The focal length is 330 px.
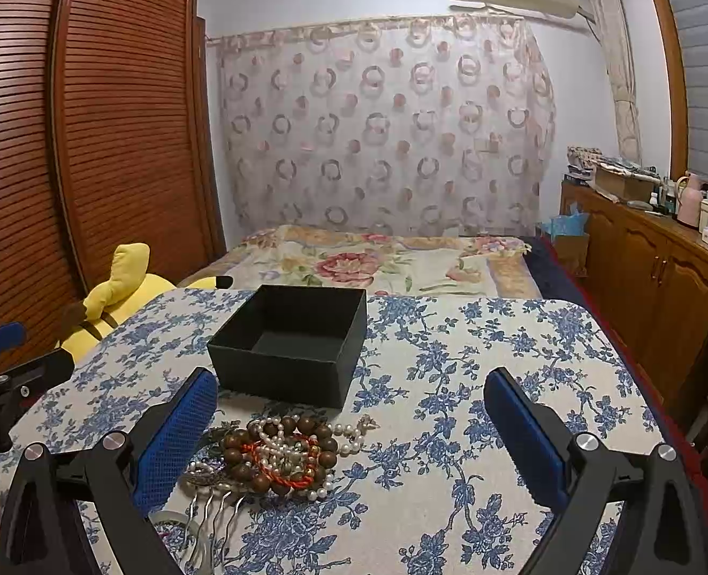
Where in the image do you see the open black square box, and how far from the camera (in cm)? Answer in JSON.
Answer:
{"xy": [294, 345], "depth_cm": 37.1}

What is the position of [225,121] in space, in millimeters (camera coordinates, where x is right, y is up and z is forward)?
(-948, 1216, 2073)

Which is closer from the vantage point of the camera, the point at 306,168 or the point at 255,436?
the point at 255,436

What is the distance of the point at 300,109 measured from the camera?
1.983 m

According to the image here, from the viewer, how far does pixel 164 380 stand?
1.043 feet

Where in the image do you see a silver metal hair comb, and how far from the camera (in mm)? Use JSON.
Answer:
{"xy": [213, 519], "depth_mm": 179}

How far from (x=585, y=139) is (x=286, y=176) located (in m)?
2.163

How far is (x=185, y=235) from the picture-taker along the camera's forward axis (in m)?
1.257

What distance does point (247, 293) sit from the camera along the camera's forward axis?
49.9cm

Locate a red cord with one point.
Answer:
[283,462]

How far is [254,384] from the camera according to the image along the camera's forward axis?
0.947ft

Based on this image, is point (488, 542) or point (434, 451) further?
point (434, 451)

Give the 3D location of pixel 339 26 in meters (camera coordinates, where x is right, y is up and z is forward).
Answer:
(-0.091, 1.735, 1.688)

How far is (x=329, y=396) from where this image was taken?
0.903 feet

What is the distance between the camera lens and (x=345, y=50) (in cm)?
176.4

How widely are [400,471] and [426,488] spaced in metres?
0.025

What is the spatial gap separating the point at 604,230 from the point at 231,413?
6.190ft

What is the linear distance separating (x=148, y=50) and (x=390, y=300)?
1276mm

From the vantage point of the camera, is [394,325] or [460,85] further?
[460,85]

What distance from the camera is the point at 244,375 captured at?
0.940 ft
